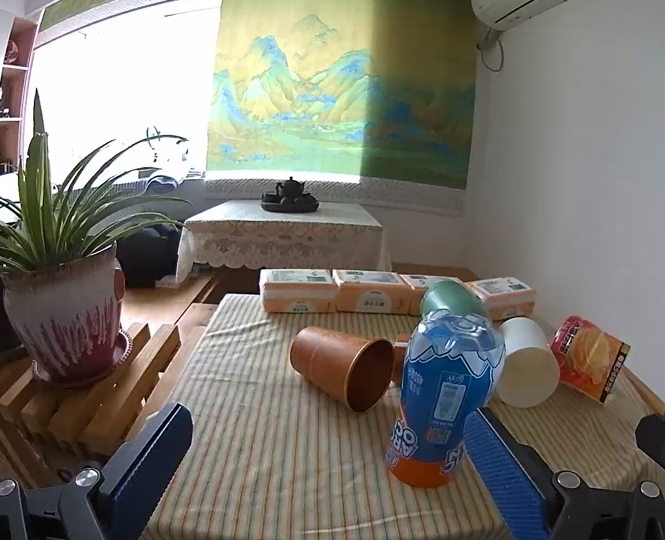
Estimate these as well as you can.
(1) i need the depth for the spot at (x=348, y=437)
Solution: 0.26 metres
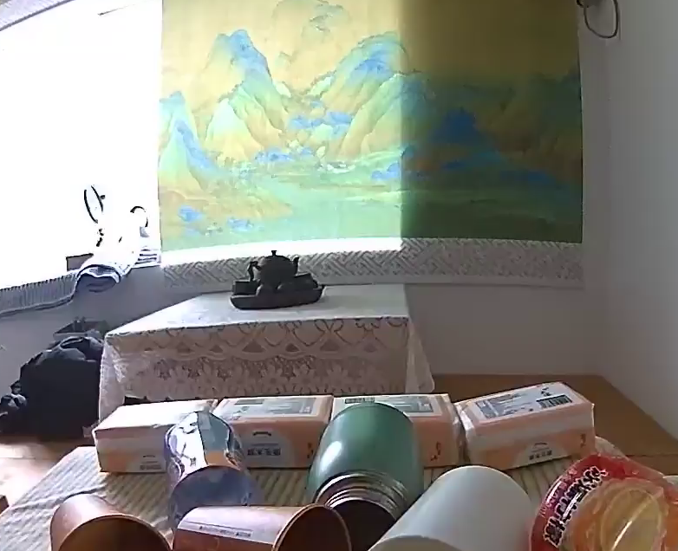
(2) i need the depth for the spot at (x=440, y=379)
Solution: 1.75 metres
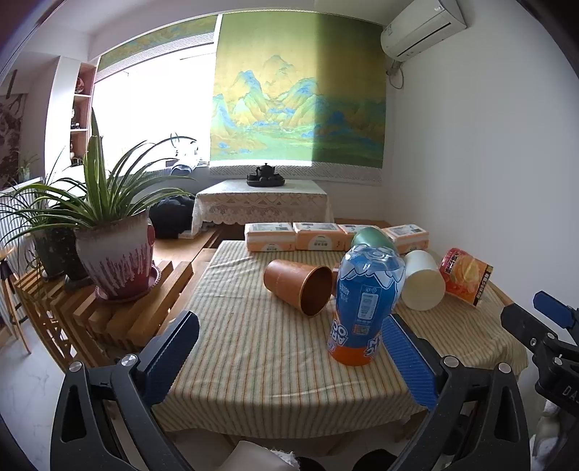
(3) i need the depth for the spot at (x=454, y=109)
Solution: 0.83 metres
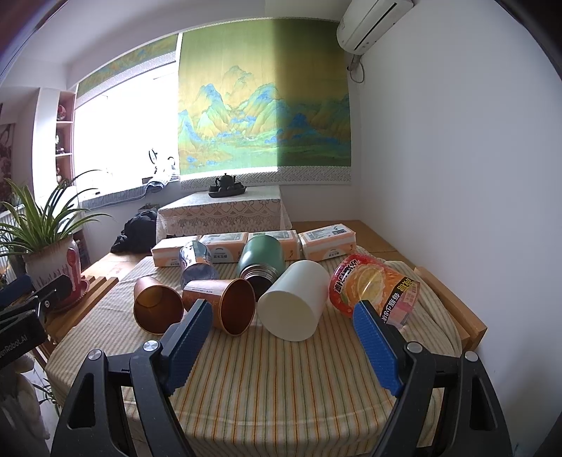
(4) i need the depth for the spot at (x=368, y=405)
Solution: 0.15 metres
